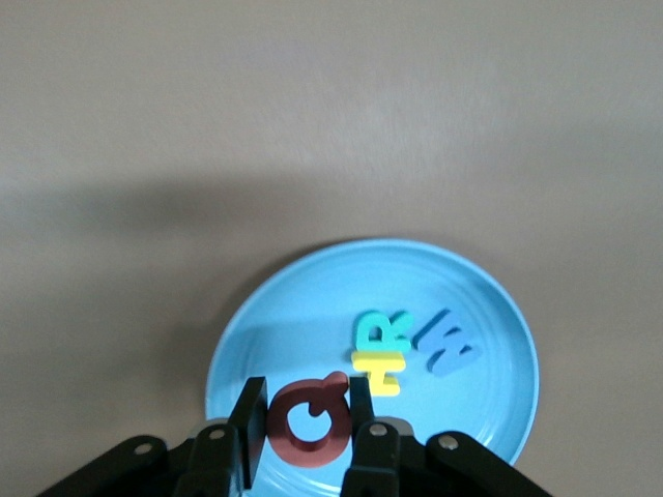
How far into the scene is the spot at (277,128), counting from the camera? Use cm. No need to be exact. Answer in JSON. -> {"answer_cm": 22}
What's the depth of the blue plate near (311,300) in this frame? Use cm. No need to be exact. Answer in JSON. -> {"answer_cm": 23}
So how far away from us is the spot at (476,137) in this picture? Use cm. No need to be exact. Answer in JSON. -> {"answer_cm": 24}
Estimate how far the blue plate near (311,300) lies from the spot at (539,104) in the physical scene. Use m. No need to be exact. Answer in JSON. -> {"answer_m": 0.18}
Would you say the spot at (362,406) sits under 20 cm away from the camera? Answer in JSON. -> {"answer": true}
